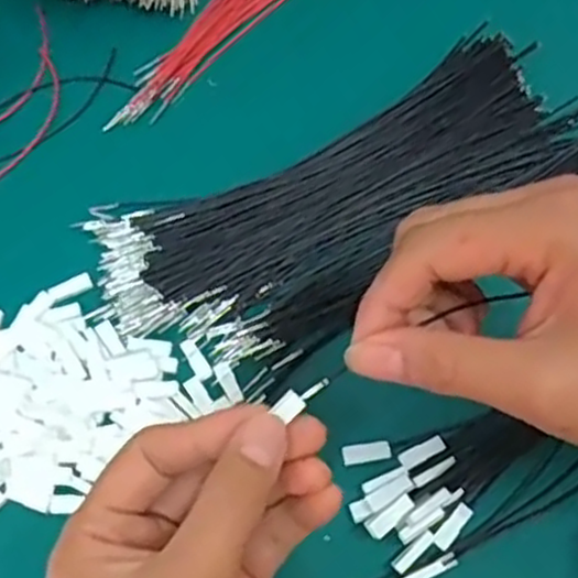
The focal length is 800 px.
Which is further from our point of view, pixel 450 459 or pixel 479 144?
pixel 479 144

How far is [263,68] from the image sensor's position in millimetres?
419

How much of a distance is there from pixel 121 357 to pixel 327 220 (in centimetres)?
11.1

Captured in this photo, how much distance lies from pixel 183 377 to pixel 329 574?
0.334 feet

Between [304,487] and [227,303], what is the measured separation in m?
0.13

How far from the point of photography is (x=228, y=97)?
0.41 metres

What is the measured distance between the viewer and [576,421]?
0.23 m

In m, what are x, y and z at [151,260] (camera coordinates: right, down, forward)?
(-0.062, -0.013, 0.362)

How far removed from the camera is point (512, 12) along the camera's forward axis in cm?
42.3

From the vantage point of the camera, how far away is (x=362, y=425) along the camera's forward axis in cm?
33.9

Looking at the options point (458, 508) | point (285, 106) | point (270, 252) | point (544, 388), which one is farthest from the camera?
point (285, 106)

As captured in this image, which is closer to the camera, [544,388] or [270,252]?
[544,388]

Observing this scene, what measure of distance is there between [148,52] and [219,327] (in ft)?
0.53

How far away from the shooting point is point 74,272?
0.37 meters

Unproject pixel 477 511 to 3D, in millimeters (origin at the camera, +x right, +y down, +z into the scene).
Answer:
(75, 88, 319)

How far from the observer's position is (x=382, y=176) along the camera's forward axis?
37.9cm

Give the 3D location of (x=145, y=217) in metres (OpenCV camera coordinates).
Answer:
(-0.067, -0.033, 0.374)

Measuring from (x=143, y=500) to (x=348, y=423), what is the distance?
0.361ft

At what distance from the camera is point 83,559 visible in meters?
0.24

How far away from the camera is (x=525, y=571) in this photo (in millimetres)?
311

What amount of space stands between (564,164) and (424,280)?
17.6cm

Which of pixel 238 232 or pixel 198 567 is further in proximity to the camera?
pixel 238 232

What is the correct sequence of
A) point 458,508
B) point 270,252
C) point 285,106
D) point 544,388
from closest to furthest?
1. point 544,388
2. point 458,508
3. point 270,252
4. point 285,106
